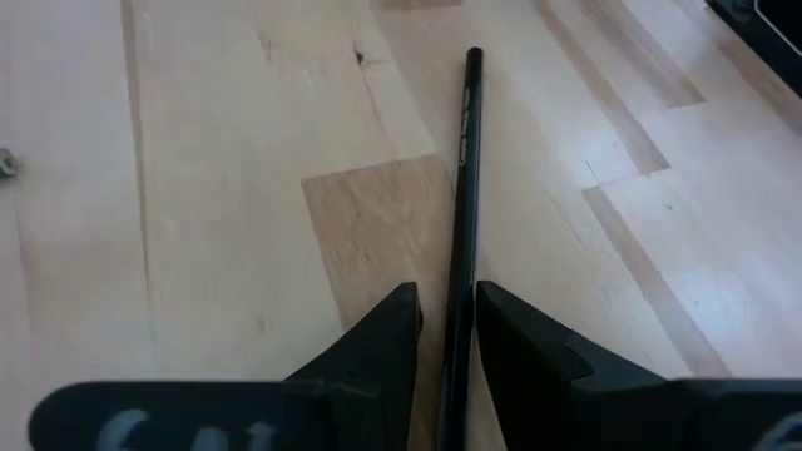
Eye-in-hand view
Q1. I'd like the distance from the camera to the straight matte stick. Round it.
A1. 10 cm

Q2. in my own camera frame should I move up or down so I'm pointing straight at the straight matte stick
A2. Up

